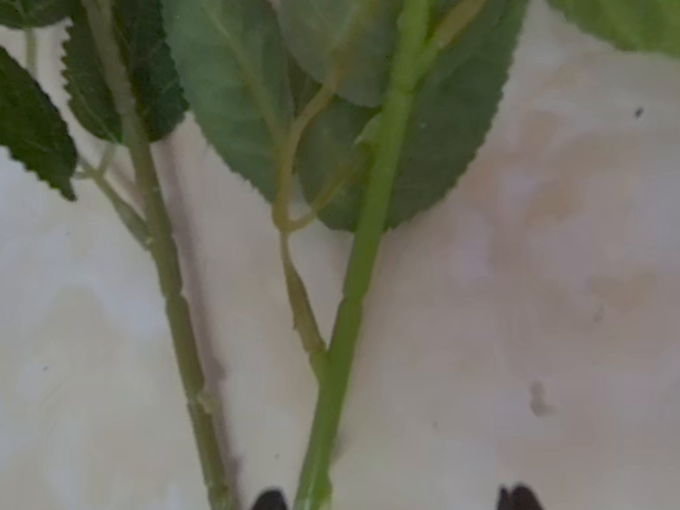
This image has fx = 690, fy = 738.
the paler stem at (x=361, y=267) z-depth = 125 millimeters
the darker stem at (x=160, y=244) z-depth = 146 millimeters
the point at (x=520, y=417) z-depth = 128 millimeters
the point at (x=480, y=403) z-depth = 131 millimeters
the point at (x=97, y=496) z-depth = 162 millimeters
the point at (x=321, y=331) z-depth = 140 millimeters
